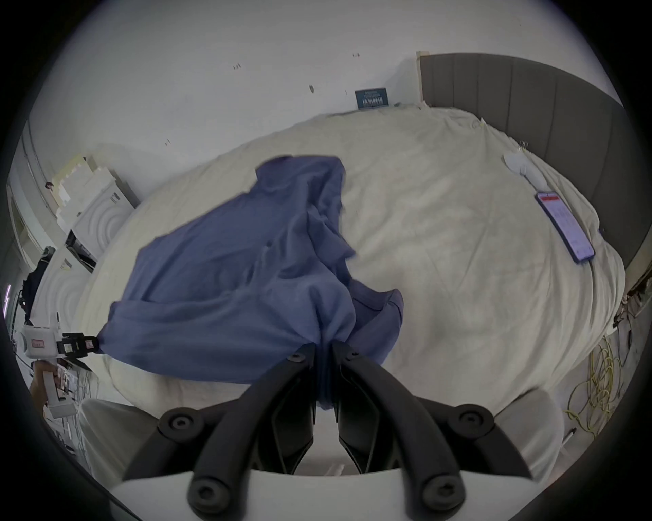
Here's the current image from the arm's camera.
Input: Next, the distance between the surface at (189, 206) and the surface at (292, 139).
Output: About 42.9cm apart.
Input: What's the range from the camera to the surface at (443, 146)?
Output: Somewhere near 34.4cm.
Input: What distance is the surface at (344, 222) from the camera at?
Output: 27.5cm.
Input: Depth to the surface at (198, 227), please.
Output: It's roughly 36.0cm from the lens.
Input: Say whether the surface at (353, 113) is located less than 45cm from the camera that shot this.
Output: nope
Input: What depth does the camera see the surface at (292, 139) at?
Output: The camera is 61.5cm from the surface at (292, 139).
